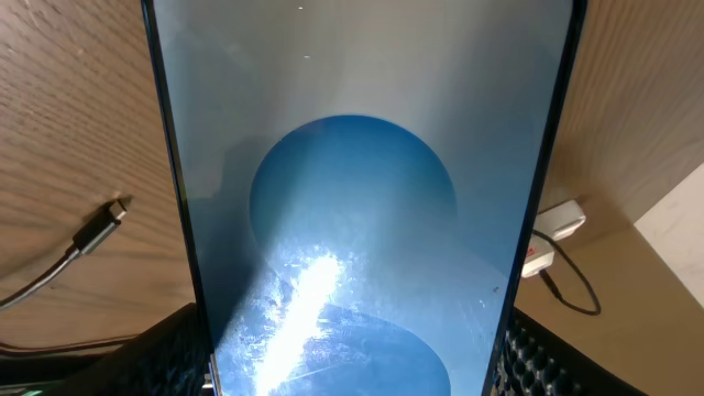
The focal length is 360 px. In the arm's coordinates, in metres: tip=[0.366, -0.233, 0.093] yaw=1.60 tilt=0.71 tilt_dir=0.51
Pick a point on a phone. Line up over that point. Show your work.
Phone: pixel (360, 111)
Going straight down, the gripper lands at: (351, 325)
Error right in the image ≈ 0.013 m
Error up in the image ≈ 0.048 m
Image right, in the arm's axes = (cos(yaw), sin(yaw)) = (cos(1.60), sin(1.60)) = (-0.029, 1.000)
Image up, in the arm's axes = (-sin(yaw), cos(yaw)) = (-1.000, -0.029)
Move = error right · image right + error up · image up = 0.013 · (-0.029, 1.000) + 0.048 · (-1.000, -0.029) = (-0.048, 0.012) m
Target = tip + move = (0.366, -0.233) + (-0.048, 0.012) = (0.318, -0.221) m
Length of the move = √((-0.048)² + 0.012²) = 0.049 m
Lined up to begin with (within 0.02 m)? 0.049 ≥ 0.02, so no
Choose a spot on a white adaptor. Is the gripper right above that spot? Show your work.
White adaptor: pixel (558, 221)
Going straight down, the gripper lands at: (351, 325)
Error right in the image ≈ 0.295 m
Error up in the image ≈ -0.296 m (measured parallel to the ground, though from here the point appears above the landing spot)
Image right, in the arm's axes = (cos(yaw), sin(yaw)) = (cos(1.60), sin(1.60)) = (-0.029, 1.000)
Image up, in the arm's axes = (-sin(yaw), cos(yaw)) = (-1.000, -0.029)
Move = error right · image right + error up · image up = 0.295 · (-0.029, 1.000) + (-0.296) · (-1.000, -0.029) = (0.287, 0.304) m
Target = tip + move = (0.366, -0.233) + (0.287, 0.304) = (0.653, 0.071) m
Length of the move = √(0.287² + 0.304²) = 0.418 m
Lined up (within 0.02 m)? 0.418 ≥ 0.02, so no
